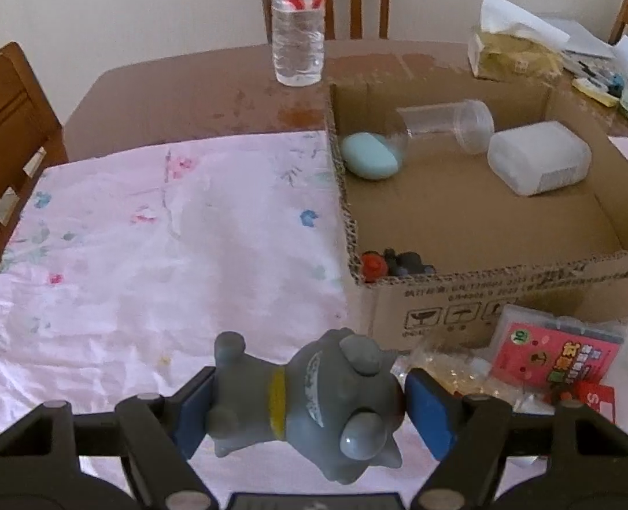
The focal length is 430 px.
| est. distance the spot at 201,240 to the yellow collar at 279,403 | 0.225 m |
| lens-to-spot at 432,123 distance | 0.356 m |
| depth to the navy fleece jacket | No navy fleece jacket in view |
| camera depth of the spot at 93,395 | 0.244 m |
